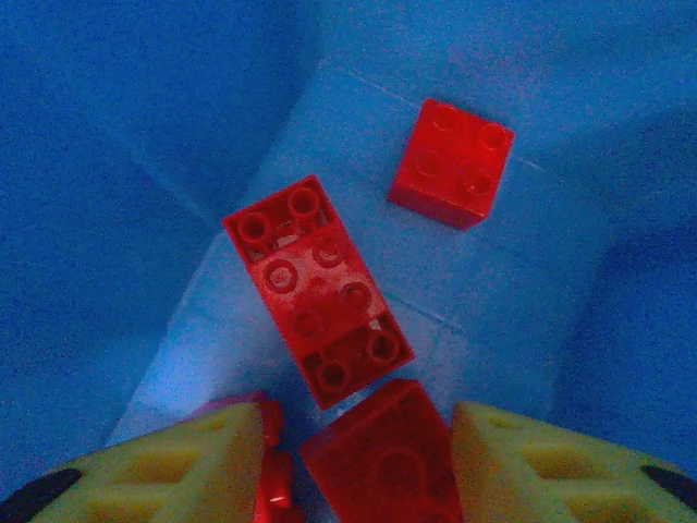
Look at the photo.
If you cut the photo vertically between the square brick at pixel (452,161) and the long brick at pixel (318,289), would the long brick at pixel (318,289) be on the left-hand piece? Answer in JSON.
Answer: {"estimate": "yes"}
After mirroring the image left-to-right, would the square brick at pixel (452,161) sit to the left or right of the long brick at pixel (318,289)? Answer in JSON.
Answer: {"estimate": "left"}
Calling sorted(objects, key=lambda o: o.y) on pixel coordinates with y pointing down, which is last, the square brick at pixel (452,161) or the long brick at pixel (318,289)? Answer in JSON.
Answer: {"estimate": "the long brick"}
